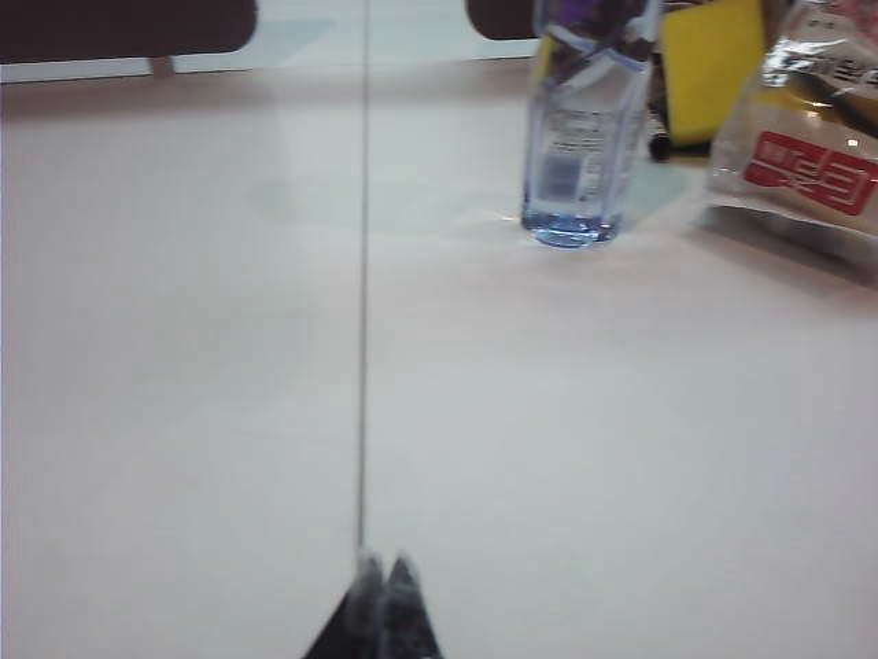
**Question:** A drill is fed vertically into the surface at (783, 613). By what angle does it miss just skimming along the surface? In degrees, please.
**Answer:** 90 degrees

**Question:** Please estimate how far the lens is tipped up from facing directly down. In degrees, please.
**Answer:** 50 degrees

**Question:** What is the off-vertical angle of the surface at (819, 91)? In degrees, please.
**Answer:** 62 degrees

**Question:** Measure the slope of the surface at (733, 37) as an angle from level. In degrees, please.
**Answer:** 49 degrees

